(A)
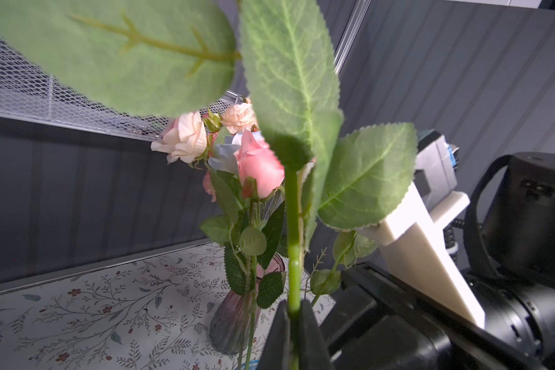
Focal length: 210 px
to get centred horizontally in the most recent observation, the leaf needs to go left.
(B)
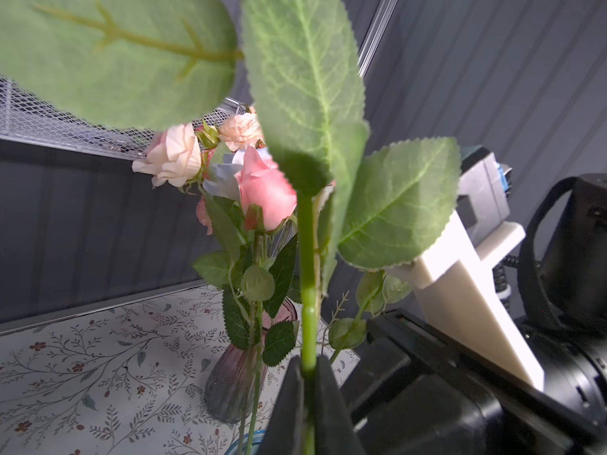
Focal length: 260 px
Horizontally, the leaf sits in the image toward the right.
